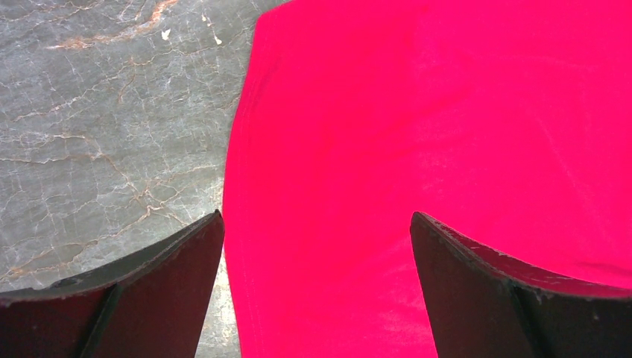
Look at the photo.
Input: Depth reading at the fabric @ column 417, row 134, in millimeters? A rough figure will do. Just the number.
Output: 332
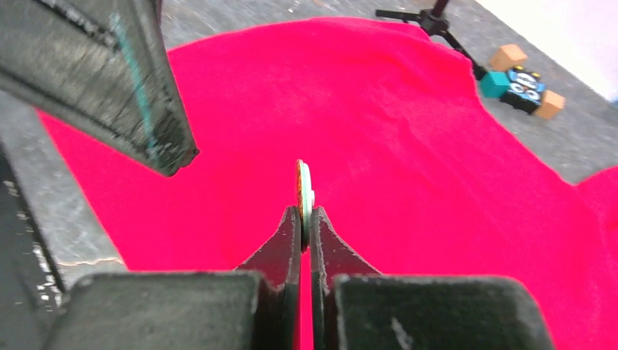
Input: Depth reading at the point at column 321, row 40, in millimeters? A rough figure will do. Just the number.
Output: 439
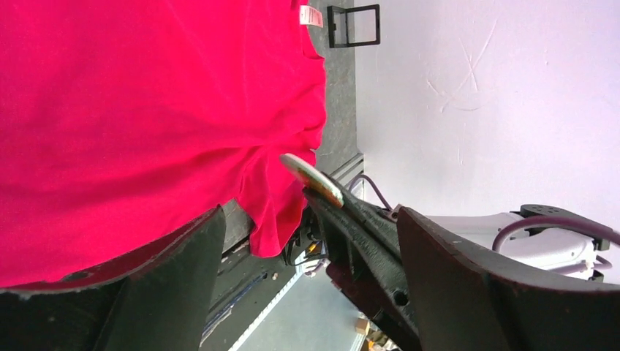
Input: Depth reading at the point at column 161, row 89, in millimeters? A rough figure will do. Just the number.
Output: 266
